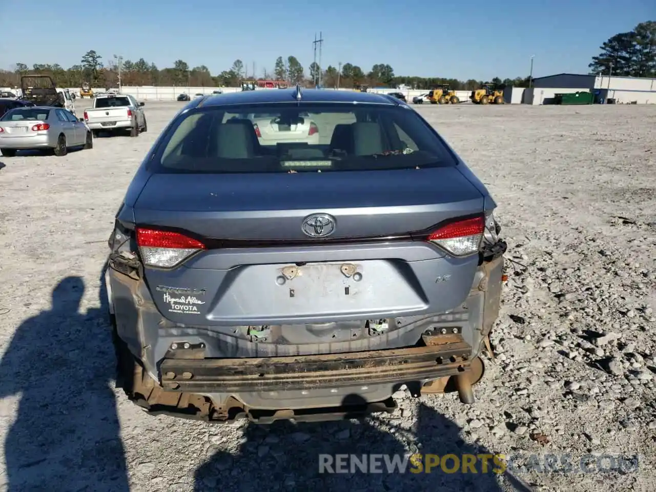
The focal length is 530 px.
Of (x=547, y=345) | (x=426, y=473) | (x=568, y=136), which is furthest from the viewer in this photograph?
(x=568, y=136)

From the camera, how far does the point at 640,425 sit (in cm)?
302

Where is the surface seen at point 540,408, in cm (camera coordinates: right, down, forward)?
(128, 98, 320)

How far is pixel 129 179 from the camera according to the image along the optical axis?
11469mm

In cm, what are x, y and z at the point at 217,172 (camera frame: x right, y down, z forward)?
(-55, -37, 267)

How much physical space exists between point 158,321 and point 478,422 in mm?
1904

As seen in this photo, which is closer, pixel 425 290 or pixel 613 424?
pixel 425 290

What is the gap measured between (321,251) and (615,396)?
227 cm

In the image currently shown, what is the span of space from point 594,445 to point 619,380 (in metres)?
0.78

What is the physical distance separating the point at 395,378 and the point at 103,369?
7.34 feet

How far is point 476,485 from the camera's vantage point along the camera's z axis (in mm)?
2607

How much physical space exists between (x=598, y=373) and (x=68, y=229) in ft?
21.6

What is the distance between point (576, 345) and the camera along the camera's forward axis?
3932mm

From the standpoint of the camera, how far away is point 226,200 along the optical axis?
232cm

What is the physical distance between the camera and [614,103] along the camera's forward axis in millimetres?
66375

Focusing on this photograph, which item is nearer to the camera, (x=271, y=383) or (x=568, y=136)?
(x=271, y=383)

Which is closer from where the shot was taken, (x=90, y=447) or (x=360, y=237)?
(x=360, y=237)

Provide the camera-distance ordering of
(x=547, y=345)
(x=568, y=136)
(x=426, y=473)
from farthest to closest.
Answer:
(x=568, y=136) > (x=547, y=345) > (x=426, y=473)

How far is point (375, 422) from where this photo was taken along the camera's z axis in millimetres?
3084

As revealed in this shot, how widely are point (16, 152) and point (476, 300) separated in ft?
58.3

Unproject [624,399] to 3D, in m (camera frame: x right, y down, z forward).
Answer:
(1.82, 0.94, 3.26)

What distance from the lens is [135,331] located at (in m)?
2.42

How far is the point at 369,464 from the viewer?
277cm
